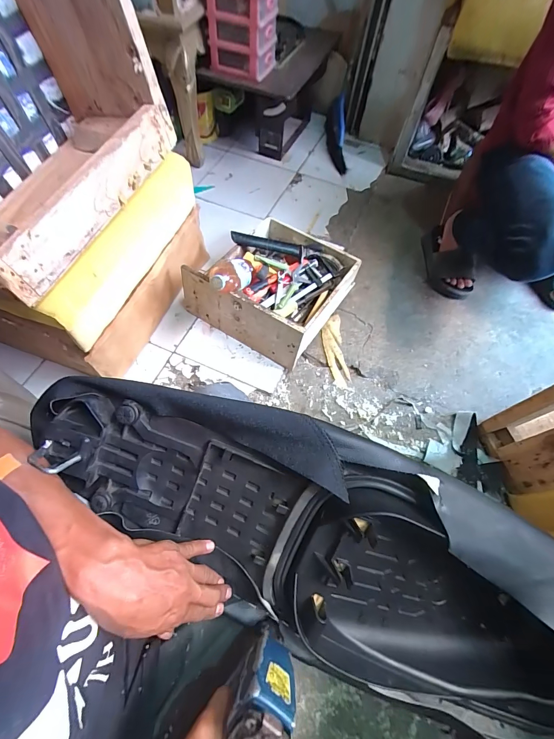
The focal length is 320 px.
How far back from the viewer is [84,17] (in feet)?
1.802

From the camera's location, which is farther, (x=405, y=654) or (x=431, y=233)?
(x=431, y=233)

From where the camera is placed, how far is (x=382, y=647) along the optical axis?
13.54 inches

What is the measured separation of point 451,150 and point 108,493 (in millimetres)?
1631

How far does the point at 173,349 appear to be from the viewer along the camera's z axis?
0.856 metres

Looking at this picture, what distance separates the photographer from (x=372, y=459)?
328 millimetres

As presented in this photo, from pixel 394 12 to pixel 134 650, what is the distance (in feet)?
5.946

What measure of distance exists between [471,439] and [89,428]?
31.90 inches

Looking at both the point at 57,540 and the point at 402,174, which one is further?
the point at 402,174

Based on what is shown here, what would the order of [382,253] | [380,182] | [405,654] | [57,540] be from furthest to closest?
[380,182] > [382,253] > [405,654] > [57,540]

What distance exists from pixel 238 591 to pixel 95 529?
0.202m

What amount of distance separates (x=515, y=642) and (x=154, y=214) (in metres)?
0.969

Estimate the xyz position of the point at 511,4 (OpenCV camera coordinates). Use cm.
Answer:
(55.5, -86.5, 90.0)

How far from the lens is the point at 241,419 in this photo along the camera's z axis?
0.346m

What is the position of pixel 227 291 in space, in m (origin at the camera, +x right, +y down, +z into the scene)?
(-0.119, -0.174, 0.751)

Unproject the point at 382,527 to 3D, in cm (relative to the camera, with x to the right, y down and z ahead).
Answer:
(11.0, 17.0, 33.3)

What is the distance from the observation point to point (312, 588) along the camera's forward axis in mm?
346

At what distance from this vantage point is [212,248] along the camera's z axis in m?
1.150

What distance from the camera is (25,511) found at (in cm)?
25.3

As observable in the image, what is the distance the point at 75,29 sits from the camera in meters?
0.578

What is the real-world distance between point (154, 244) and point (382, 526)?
760 millimetres

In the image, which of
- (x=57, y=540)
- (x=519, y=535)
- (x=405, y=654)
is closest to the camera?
(x=57, y=540)

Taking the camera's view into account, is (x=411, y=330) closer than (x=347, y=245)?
Yes
